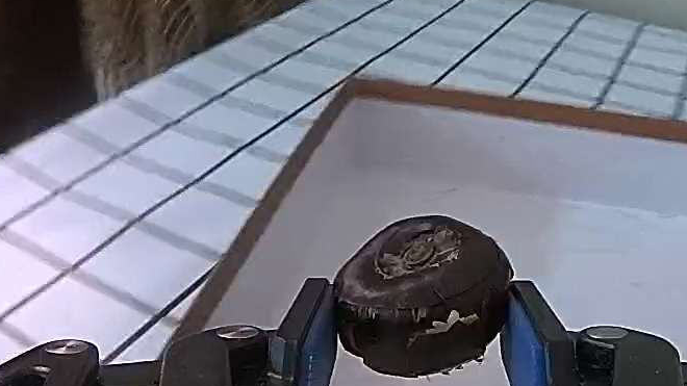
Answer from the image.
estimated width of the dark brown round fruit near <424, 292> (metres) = 0.030
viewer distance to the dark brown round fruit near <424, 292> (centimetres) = 13.2
